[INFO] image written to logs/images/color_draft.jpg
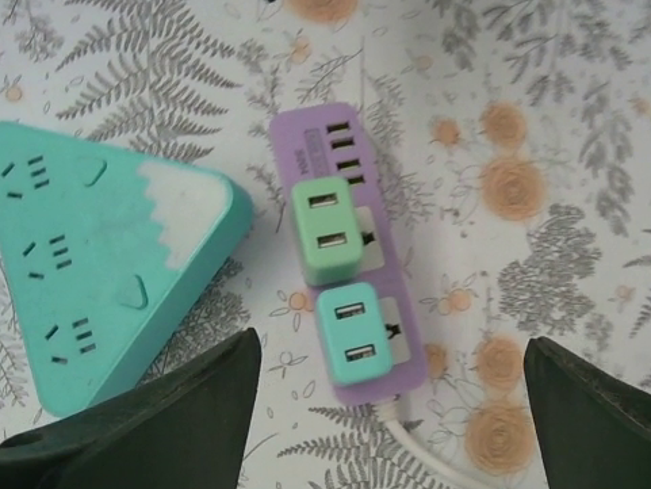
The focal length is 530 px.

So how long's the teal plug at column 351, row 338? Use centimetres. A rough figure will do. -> 4 cm.
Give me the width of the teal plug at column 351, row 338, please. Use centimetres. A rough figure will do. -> 3 cm.
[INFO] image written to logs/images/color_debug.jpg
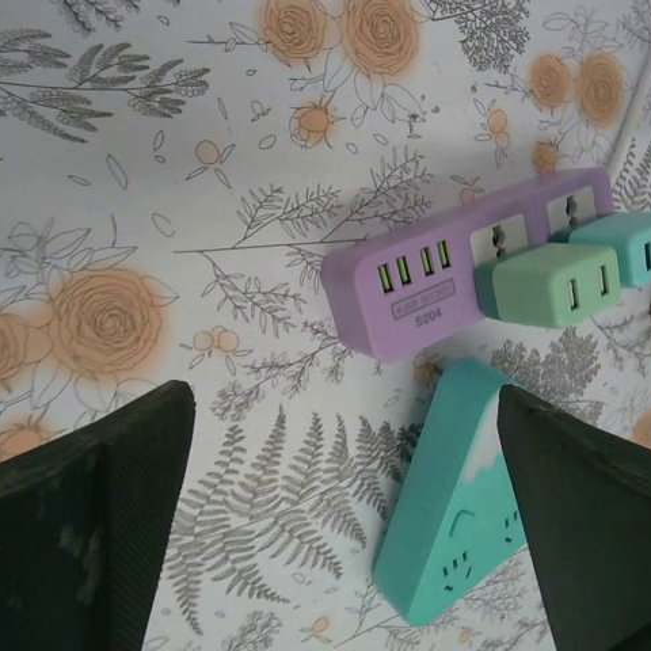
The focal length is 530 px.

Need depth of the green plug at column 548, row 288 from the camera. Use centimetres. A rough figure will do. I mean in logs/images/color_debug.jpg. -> 21 cm.
